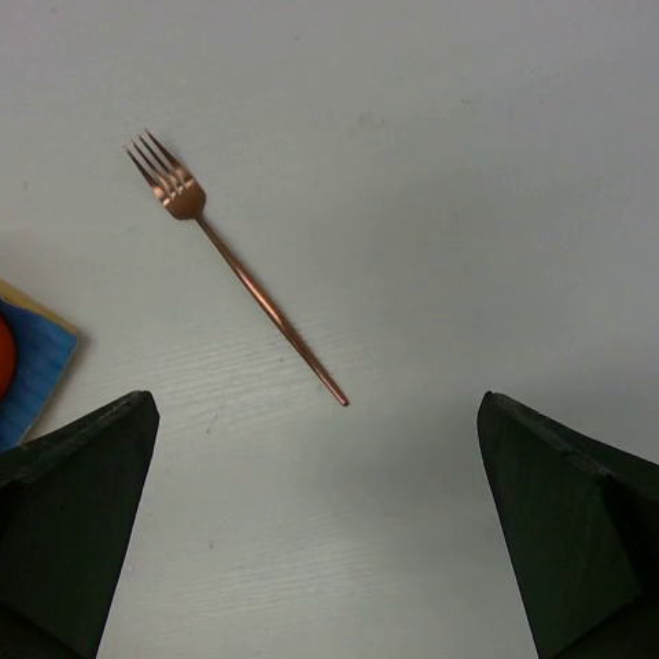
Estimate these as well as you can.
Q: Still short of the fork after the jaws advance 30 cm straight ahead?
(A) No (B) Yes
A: A
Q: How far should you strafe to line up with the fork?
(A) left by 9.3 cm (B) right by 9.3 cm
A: A
